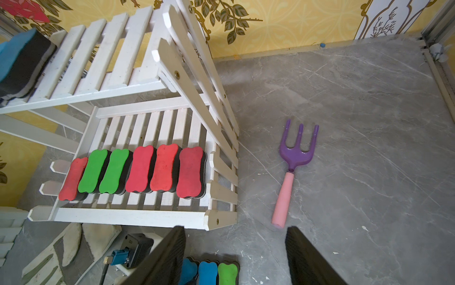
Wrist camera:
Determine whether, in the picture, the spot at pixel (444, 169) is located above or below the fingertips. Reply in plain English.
In the picture, the spot at pixel (444, 169) is above the fingertips.

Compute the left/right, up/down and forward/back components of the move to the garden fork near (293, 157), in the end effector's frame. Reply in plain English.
The gripper should go 13.1 centimetres to the right, 9.6 centimetres down and 24.1 centimetres forward.

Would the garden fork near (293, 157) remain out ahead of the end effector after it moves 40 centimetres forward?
no

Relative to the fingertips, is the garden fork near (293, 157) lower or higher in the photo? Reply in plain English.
In the photo, the garden fork near (293, 157) appears higher than the fingertips.

